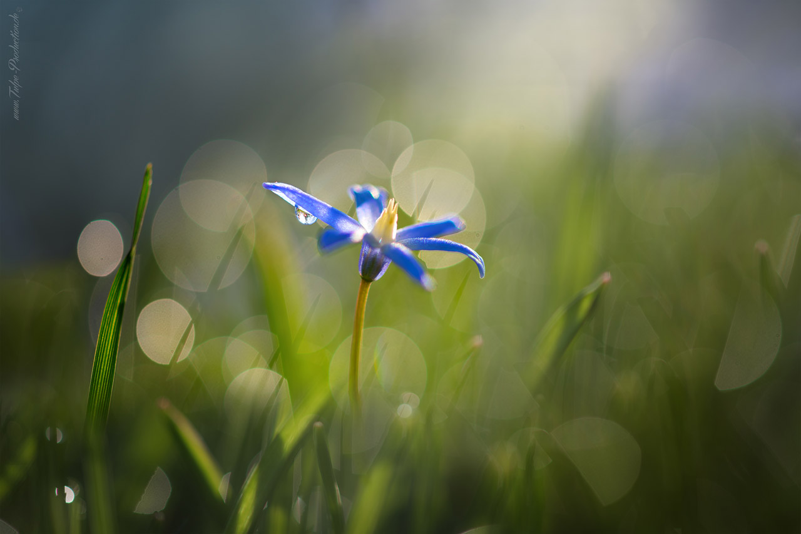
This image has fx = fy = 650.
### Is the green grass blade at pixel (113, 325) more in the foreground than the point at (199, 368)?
Yes

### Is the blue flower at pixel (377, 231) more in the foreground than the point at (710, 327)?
Yes

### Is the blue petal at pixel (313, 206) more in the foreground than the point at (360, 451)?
Yes

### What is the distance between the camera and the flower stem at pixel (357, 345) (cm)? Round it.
10cm

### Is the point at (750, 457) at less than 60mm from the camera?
No

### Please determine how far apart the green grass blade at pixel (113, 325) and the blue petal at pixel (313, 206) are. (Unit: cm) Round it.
3cm

